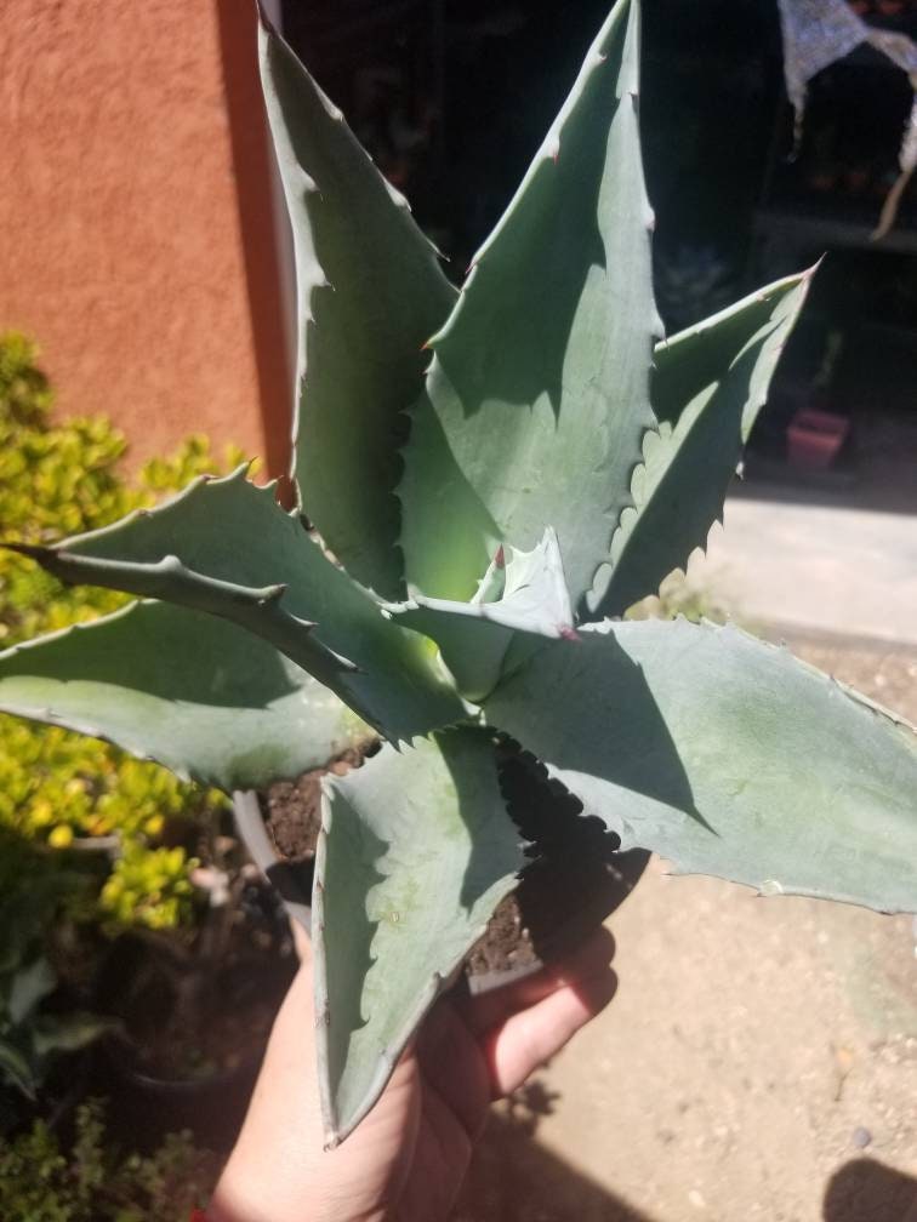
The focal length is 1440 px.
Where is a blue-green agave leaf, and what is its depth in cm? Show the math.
Location: (348, 319)
Endpoints: (266, 26), (383, 593)
Size in pixels = √((383 - 266)² + (593 - 26)²) = 579 px
Physical size ≈ 21.0 cm
Depth = focal length · physical size / size in pixels = 1440 · 21.0 / 579 = 52.2 cm
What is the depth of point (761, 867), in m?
0.494
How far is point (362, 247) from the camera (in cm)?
51.7
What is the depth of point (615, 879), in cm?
61.7
